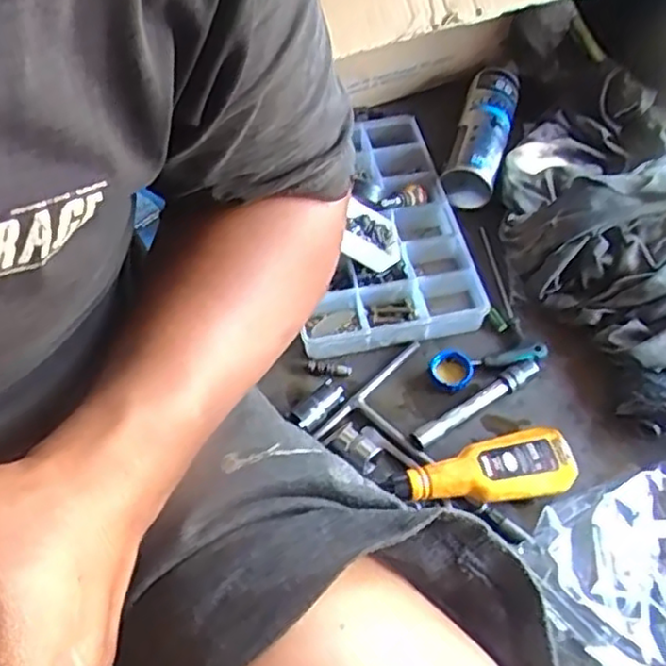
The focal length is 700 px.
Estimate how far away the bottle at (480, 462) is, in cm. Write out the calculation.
Opposite edges: (382, 487), (574, 456)
True size ≈ 17.7 cm
Size in pixels = √((574 − 382)² + (487 − 456)²) = 194 px
Depth = focal length × true size ÷ size in pixels = 700 × 17.7 ÷ 194 = 63.9 cm
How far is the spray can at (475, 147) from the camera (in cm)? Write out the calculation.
Opposite edges: (501, 68), (459, 208)
True size ≈ 17.7 cm
Size in pixels = √((501 − 459)² + (208 − 68)²) = 146 px
Depth = focal length × true size ÷ size in pixels = 700 × 17.7 ÷ 146 = 84.9 cm
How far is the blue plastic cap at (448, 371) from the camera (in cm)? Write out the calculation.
Opposite edges: (427, 371), (474, 371)
True size ≈ 4.7 cm
Size in pixels = 474 − 427 = 47 px
Depth = focal length × true size ÷ size in pixels = 700 × 4.7 ÷ 47 = 70.0 cm
